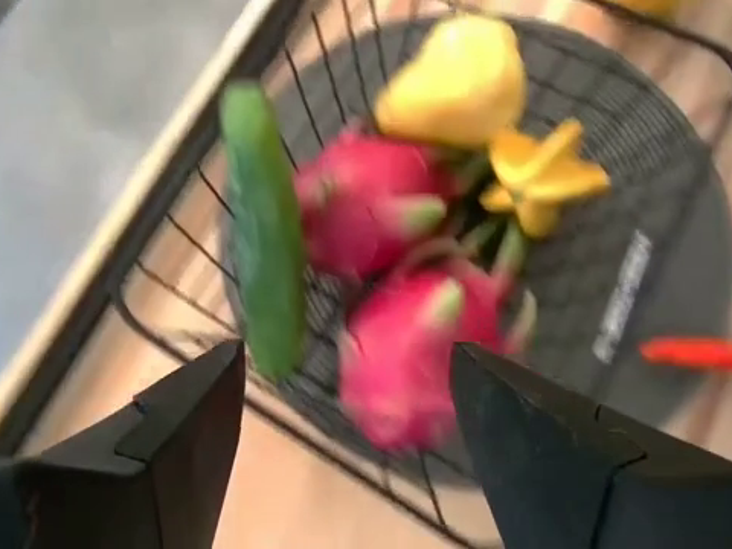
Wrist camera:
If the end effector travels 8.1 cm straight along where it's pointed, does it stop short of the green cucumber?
yes
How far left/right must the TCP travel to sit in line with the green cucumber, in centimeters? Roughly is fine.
left 4 cm
